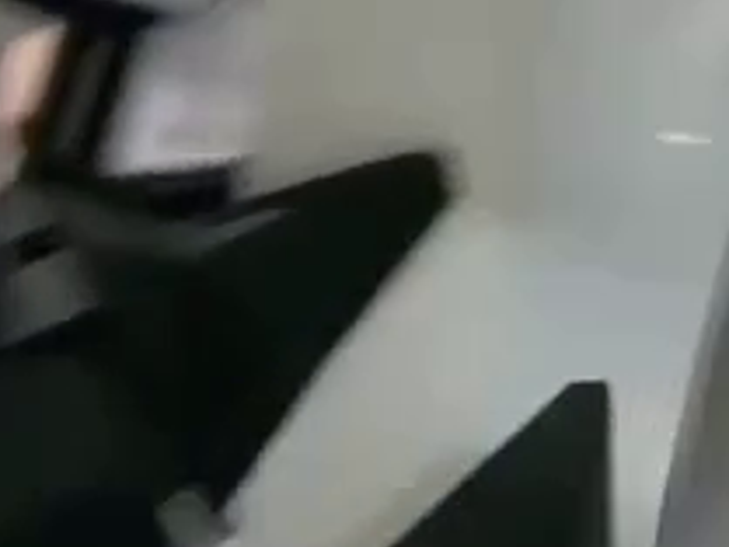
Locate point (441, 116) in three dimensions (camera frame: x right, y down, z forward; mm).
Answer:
(16, -31, 226)

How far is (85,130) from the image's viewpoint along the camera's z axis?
70.6 cm

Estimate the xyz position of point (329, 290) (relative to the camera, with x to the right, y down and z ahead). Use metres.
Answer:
(-0.005, 0.003, 0.200)

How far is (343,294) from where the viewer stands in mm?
201

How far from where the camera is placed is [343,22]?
225 millimetres

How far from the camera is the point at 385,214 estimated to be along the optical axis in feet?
0.689

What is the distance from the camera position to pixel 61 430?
0.161m

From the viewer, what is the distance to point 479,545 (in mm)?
72

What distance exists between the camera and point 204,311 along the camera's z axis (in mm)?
189

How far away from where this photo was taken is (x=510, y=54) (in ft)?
0.735

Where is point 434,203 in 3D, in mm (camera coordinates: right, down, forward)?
(14, -13, 219)

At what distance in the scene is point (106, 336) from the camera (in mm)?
182
